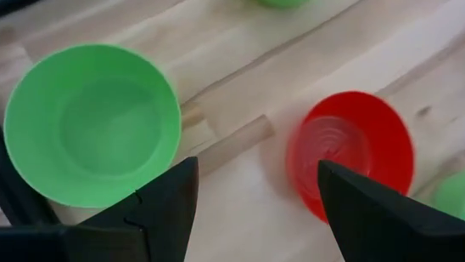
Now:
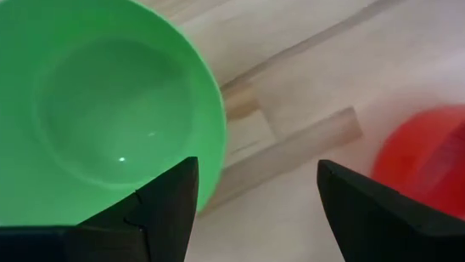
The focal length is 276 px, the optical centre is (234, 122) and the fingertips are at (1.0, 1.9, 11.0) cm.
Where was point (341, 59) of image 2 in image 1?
[253, 84]
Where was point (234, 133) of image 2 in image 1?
[188, 136]
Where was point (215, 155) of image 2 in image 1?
[172, 153]
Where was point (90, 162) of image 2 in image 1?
[91, 162]
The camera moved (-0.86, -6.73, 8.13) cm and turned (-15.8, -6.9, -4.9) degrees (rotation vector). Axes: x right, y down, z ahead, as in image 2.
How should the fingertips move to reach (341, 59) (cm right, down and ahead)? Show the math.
Match in image 1: (253, 84)
Lens distortion: small
Corrected for the turn = (253, 84) rotated by (15.8, 6.9, 4.9) degrees = (297, 3)
Disparity in y = 3 - 59 = -56 px
Pixels from centre = 3 - 122 = -119 px
Depth = (focal length * move down - pixels from centre * move ahead) / disparity = (276 * (-6.73) - (-119) * 8.13) / (-56) = (-1857.48 - (-967.47)) / (-56) = -890.01 / (-56) = 15.9 cm
Right of the camera = (x - centre x) * depth / focal length = (341 - 234) * 15.9 / 276 = 6.2 cm
Down from the camera = (y - centre y) * depth / focal length = (59 - 122) * 15.9 / 276 = -3.6 cm
From the fingertips = (right, down, depth) - fingertips = (6.2, -3.6, 15.9) - (1.0, 1.9, 11.0) = (5.2, -5.5, 4.9) cm
Between the fingers? no
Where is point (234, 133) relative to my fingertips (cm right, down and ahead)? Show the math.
Match in image 1: (188, 136)
Lens distortion: small
Corrected for the turn = (188, 136) rotated by (15.8, 6.9, 4.9) degrees = (223, 56)
Disparity in y = 56 - 133 = -77 px
Pixels from centre = 56 - 122 = -66 px
Depth = (focal length * move down - pixels from centre * move ahead) / disparity = (276 * (-6.73) - (-66) * 8.13) / (-77) = (-1857.48 - (-536.58)) / (-77) = -1320.9 / (-77) = 17.2 cm
Right of the camera = (x - centre x) * depth / focal length = (234 - 234) * 17.2 / 276 = 0.0 cm
Down from the camera = (y - centre y) * depth / focal length = (133 - 122) * 17.2 / 276 = 0.7 cm
From the fingertips = (right, down, depth) - fingertips = (0.0, 0.7, 17.2) - (1.0, 1.9, 11.0) = (-1.0, -1.2, 6.2) cm
Between the fingers? no
